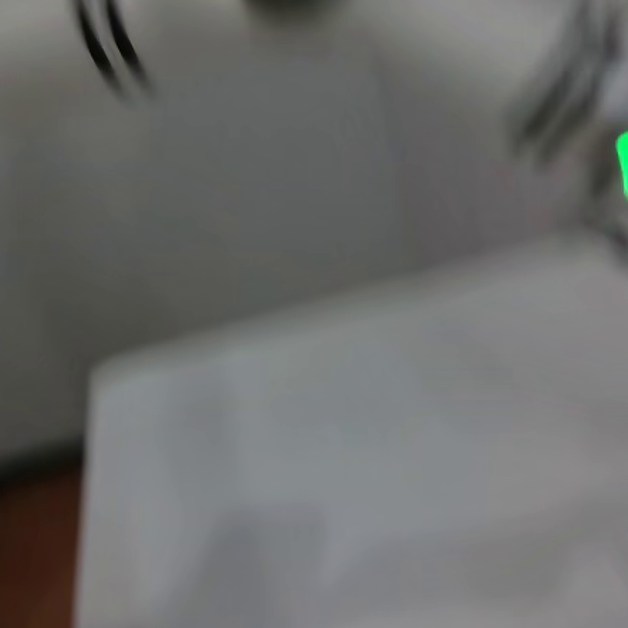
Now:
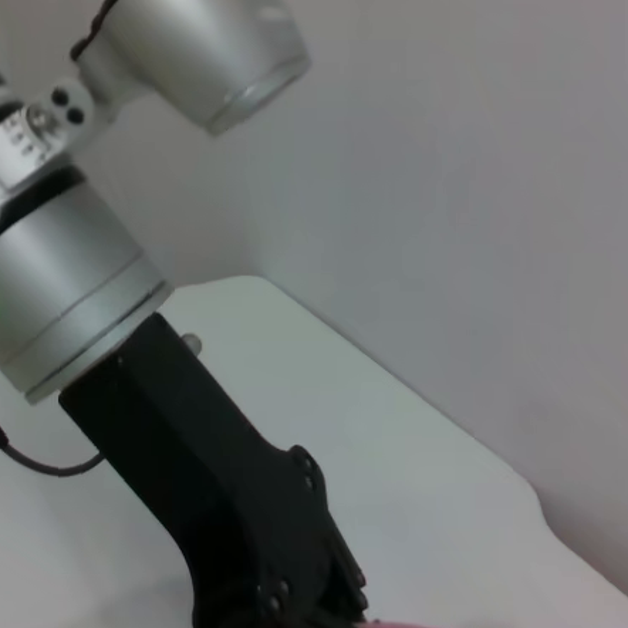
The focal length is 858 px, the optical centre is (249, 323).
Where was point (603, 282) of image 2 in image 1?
out of view
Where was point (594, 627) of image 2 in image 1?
out of view
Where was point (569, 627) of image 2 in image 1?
out of view
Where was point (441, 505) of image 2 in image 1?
out of view
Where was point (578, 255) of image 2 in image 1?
out of view
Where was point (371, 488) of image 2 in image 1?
out of view
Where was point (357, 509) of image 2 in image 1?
out of view
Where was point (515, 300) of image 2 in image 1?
out of view
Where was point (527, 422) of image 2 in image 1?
out of view
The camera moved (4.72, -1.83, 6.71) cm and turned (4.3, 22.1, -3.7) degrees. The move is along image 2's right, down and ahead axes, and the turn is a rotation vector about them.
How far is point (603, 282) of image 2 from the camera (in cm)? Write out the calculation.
Match in image 1: out of view, so can't triangulate
Depth: about 48.3 cm
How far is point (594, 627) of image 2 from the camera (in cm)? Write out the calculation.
Match in image 1: out of view, so can't triangulate
Depth: about 45.4 cm
